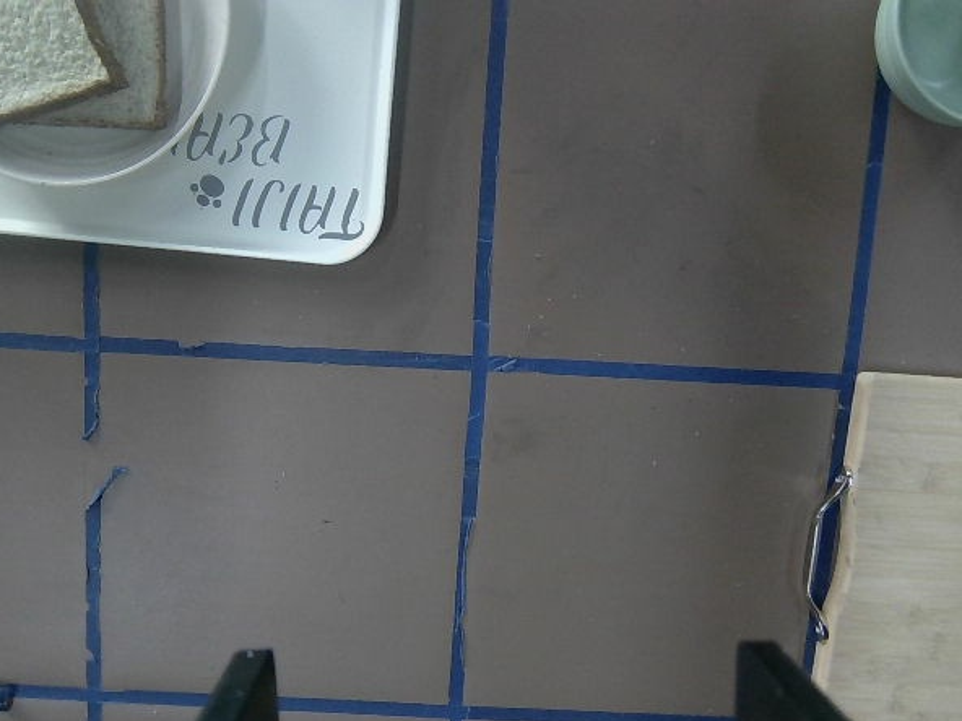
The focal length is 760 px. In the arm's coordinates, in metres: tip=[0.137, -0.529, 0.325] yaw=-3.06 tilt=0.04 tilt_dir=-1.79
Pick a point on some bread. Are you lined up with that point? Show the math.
Bread: at (13, 57)
Where the gripper would land: (460, 440)
Offset right in the image ≈ -0.248 m
Offset up in the image ≈ 0.231 m
Image right, in the arm's axes = (cos(yaw), sin(yaw)) = (cos(-3.06), sin(-3.06)) = (-0.997, -0.082)
Image up, in the arm's axes = (-sin(yaw), cos(yaw)) = (0.082, -0.997)
Move = offset right × image right + offset up × image up = -0.248 × (-0.997, -0.082) + 0.231 × (0.082, -0.997) = (0.266, -0.210) m
Target = tip + move = (0.137, -0.529) + (0.266, -0.210) = (0.403, -0.739) m
Distance to move = √(0.266² + (-0.210)²) = 0.339 m
Lined up (within 0.02 m)? 0.339 ≥ 0.02, so no
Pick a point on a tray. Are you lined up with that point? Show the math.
Tray: at (327, 96)
Where the gripper would land: (460, 440)
Offset right in the image ≈ -0.076 m
Offset up in the image ≈ 0.214 m
Image right, in the arm's axes = (cos(yaw), sin(yaw)) = (cos(-3.06), sin(-3.06)) = (-0.997, -0.082)
Image up, in the arm's axes = (-sin(yaw), cos(yaw)) = (0.082, -0.997)
Move = offset right × image right + offset up × image up = -0.076 × (-0.997, -0.082) + 0.214 × (0.082, -0.997) = (0.093, -0.207) m
Target = tip + move = (0.137, -0.529) + (0.093, -0.207) = (0.230, -0.736) m
Distance to move = √(0.093² + (-0.207)²) = 0.227 m
Lined up (within 0.02 m)? 0.227 ≥ 0.02, so no
